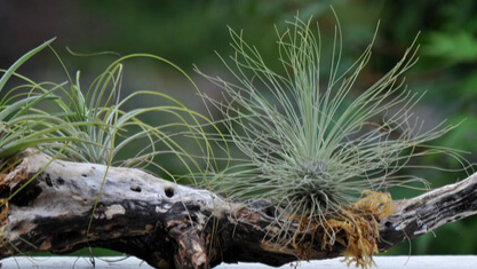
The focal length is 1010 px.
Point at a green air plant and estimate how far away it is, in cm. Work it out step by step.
Location: (318, 142)
Edges: (231, 30), (375, 250)
Apparent size = sqrt((375 - 231)^2 + (250 - 30)^2) = 263 px
Real size ≈ 12.0 cm
Distance from the camera = focal length * real size / apparent size = 1010 * 12.0 / 263 = 46.1 cm
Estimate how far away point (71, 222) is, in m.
0.443
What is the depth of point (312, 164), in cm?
45.1
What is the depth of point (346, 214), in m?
0.453
